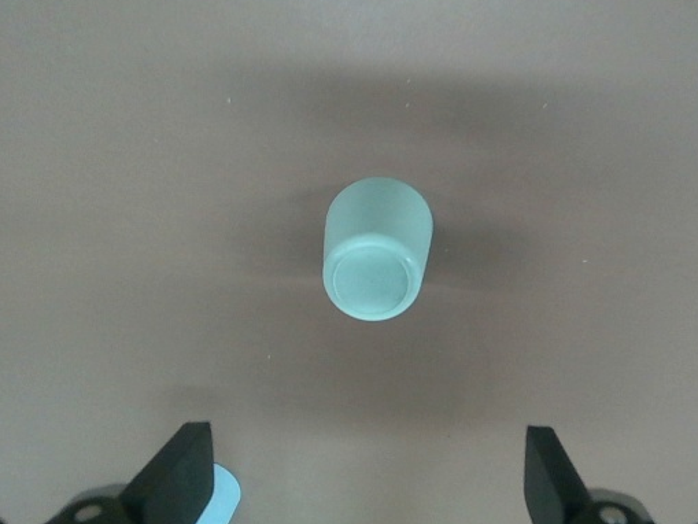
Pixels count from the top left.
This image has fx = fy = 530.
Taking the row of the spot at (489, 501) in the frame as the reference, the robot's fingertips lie above it.
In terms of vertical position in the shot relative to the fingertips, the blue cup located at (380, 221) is further up.
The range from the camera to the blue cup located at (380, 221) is 31 centimeters.
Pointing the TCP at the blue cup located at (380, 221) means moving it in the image up.
